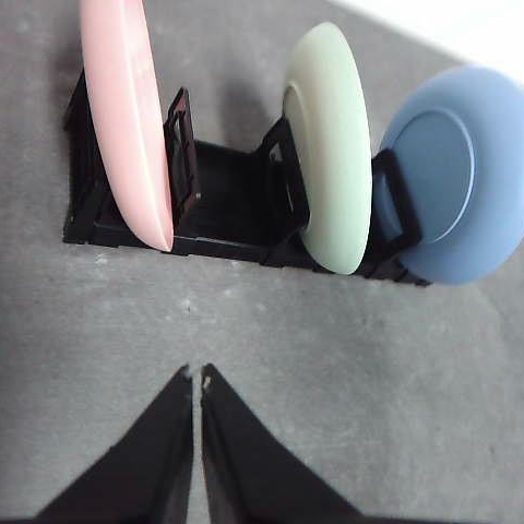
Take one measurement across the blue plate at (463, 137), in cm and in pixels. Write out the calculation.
True size: about 17.8 cm
Edges: (450, 70), (483, 275)
Size in pixels = sqrt((483 - 450)^2 + (275 - 70)^2) = 208 px
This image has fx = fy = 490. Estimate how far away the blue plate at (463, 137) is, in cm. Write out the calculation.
Depth = focal length * true size / size in pixels = 490 * 17.8 / 208 = 41.9 cm
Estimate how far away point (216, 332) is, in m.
0.401
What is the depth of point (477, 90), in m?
0.394
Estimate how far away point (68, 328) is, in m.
0.346
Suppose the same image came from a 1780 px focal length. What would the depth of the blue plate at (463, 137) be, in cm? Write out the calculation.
Depth = focal length * true size / size in pixels = 1780 * 17.8 / 208 = 152.3 cm
